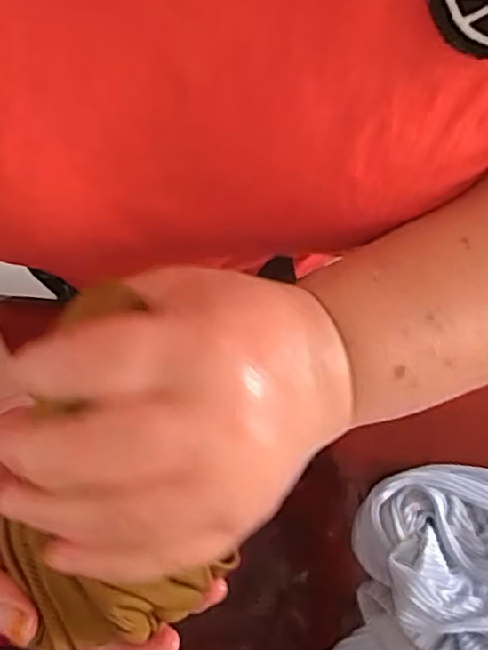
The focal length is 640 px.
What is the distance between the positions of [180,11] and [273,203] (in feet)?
0.264

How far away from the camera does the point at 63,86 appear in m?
0.225

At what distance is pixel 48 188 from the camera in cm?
24.8

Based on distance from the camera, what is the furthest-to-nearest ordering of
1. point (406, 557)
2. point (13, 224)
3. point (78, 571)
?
1. point (406, 557)
2. point (13, 224)
3. point (78, 571)

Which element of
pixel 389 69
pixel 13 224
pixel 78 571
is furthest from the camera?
pixel 13 224

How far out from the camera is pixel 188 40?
22.2cm

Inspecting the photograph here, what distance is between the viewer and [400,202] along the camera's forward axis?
27.1 cm

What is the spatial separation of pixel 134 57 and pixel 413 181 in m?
0.115

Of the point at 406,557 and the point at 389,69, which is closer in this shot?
the point at 389,69

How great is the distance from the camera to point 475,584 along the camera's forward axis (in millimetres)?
527

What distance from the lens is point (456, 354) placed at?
255mm

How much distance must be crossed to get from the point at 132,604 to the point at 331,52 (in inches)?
7.94

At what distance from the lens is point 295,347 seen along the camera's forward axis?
0.227m

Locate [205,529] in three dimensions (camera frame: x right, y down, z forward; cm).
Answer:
(-1.3, 6.6, 20.1)

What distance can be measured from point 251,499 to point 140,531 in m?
0.038

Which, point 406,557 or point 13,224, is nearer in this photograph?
point 13,224

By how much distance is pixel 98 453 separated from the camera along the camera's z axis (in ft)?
0.610

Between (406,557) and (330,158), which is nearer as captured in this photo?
(330,158)

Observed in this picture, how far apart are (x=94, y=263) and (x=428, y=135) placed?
140 millimetres

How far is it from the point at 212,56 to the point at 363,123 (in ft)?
0.192

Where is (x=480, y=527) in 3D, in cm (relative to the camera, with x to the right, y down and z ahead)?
(18.7, 16.7, 54.9)

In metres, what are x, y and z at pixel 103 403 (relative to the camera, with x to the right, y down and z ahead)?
(-0.044, 0.024, 0.190)

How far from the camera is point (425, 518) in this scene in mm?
537
